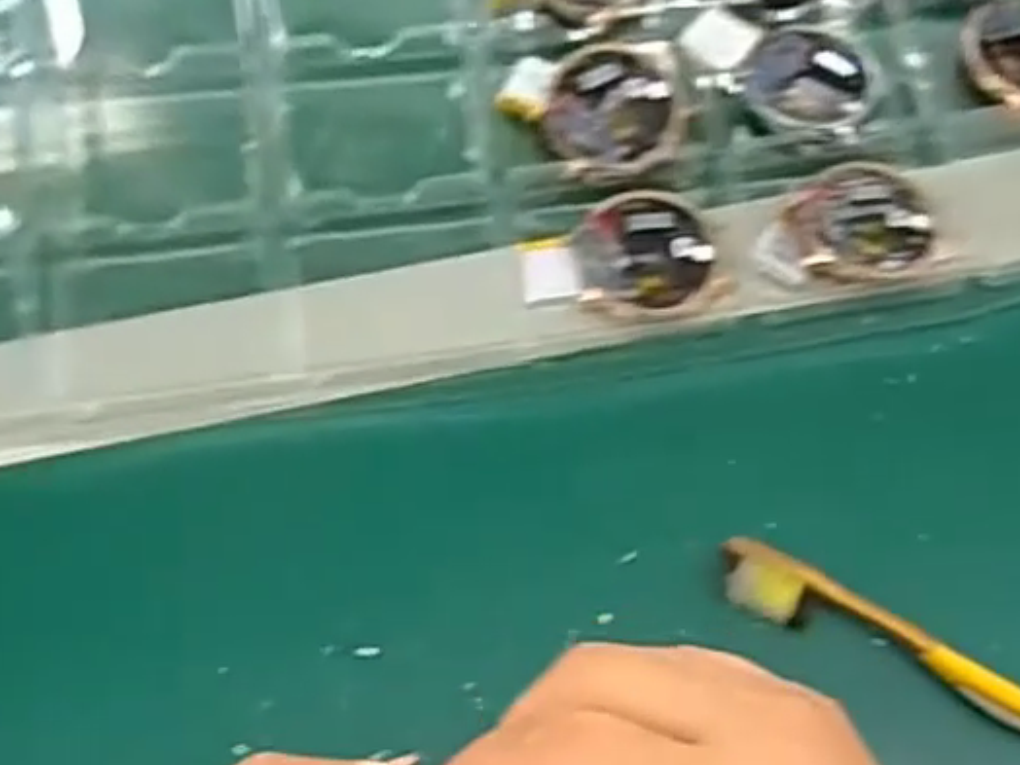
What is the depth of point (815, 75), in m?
0.40
